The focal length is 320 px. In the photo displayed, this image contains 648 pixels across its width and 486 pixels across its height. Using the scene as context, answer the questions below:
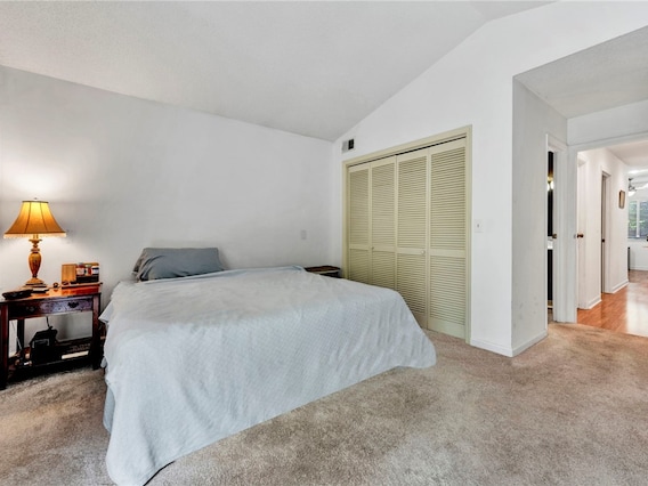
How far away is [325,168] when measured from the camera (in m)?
4.65

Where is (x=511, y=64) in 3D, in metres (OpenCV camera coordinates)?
(1.59, -1.51, 2.64)

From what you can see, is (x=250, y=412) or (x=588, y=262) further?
(x=588, y=262)

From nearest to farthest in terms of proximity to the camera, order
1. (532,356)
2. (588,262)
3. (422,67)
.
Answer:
(532,356), (422,67), (588,262)

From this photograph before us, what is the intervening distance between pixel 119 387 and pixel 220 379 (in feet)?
1.40

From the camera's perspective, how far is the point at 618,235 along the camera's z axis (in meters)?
5.36

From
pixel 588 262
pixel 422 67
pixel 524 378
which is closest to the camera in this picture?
pixel 524 378

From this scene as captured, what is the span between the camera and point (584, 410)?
6.02ft

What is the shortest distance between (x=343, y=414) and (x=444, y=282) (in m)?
1.91

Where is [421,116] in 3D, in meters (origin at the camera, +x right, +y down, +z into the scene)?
(1.06, -1.36, 3.41)

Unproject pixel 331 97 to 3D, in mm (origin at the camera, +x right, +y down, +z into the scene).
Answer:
(92, -1669, 3671)

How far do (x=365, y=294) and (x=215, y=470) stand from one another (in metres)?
1.31

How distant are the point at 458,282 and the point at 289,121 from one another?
2.75 meters

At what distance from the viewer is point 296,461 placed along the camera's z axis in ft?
4.86

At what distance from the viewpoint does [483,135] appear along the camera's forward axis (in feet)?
9.36

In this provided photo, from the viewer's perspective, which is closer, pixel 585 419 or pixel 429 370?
pixel 585 419

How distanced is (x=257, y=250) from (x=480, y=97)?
2.93m

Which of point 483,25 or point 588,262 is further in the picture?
point 588,262

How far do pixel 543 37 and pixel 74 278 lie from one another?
433cm

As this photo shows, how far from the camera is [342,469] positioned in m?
1.42

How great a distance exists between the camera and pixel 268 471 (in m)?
1.42

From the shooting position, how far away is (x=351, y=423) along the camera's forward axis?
1755mm

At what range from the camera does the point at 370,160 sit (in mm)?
4110
